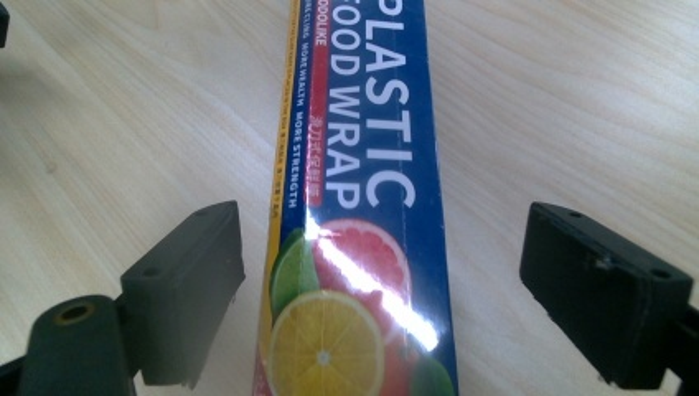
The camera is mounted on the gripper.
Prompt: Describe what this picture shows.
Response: A mostly blue box of plastic food wrap with fruit pictured on it lies on a pale wood-grain surface between two black gripper jaws.

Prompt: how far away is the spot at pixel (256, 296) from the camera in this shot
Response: 0.146 meters

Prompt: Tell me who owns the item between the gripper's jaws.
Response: Can't tell from the photo

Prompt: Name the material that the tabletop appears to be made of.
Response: Wood or wood-look laminate

